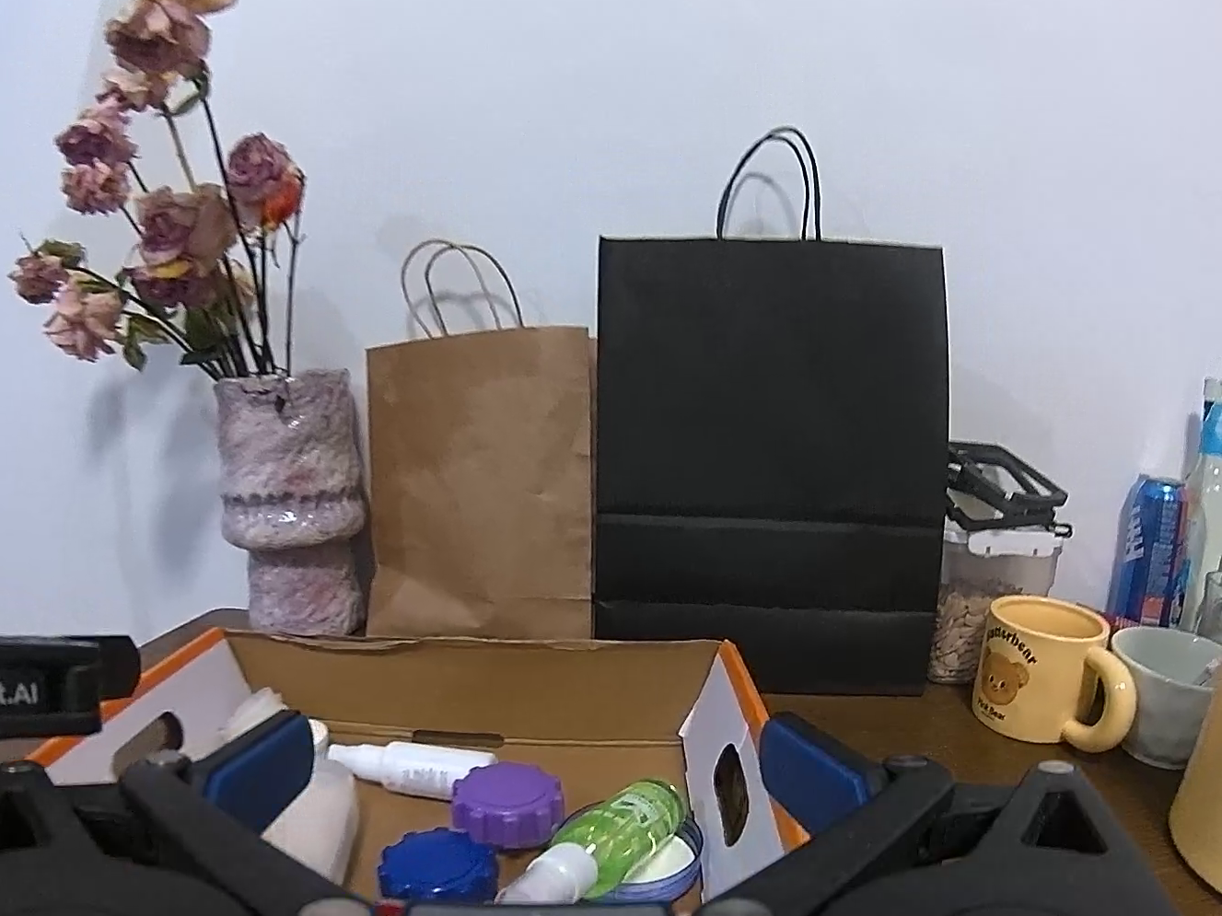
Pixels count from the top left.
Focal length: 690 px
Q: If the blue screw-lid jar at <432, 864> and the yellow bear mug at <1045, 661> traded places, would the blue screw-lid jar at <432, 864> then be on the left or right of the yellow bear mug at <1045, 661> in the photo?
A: right
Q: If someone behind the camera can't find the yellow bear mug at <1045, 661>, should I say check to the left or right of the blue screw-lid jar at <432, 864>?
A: right
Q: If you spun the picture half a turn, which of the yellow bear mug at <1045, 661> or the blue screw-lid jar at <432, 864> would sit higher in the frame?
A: the blue screw-lid jar
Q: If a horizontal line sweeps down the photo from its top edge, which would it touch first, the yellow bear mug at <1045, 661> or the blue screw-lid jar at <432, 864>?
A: the yellow bear mug
